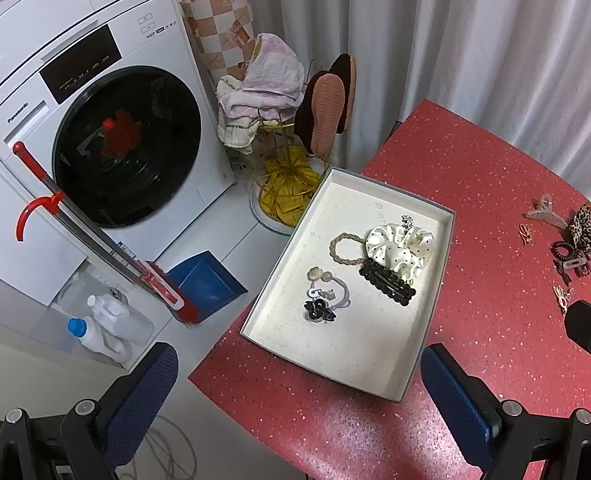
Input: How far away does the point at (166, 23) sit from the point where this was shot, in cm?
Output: 57 centimeters or so.
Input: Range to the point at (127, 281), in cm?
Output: It's roughly 100 centimeters from the lens.
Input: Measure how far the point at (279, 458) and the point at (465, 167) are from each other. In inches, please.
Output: 37 inches
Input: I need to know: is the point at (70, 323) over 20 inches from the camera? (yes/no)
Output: yes
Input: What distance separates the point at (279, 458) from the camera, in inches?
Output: The point at (279, 458) sits about 28 inches away.
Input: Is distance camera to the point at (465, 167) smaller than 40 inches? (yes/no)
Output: yes
